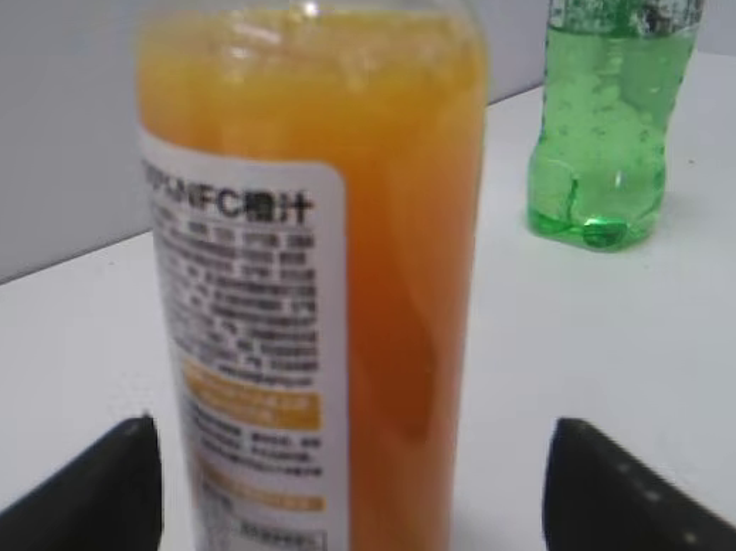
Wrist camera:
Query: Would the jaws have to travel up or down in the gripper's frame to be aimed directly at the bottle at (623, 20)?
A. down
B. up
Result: B. up
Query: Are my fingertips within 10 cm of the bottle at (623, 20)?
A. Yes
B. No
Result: B. No
